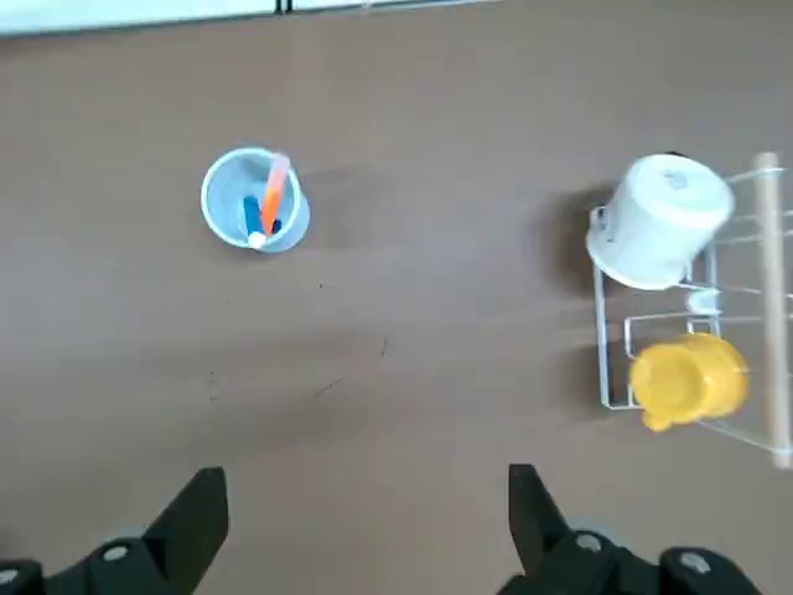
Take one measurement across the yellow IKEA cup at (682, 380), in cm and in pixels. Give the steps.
True size ≈ 9.6 cm
Opposite edges: (634, 392), (745, 365)
Apparent size = √((745 - 634)² + (392 - 365)²) = 114 px
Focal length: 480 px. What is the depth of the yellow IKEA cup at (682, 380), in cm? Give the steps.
Depth = focal length · true size / apparent size = 480 · 9.6 / 114 = 40.4 cm
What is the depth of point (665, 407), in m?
0.40
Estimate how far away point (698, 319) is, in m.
0.54
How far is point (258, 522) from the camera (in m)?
0.53
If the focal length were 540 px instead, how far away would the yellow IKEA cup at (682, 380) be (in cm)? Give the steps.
Depth = focal length · true size / apparent size = 540 · 9.6 / 114 = 45.5 cm
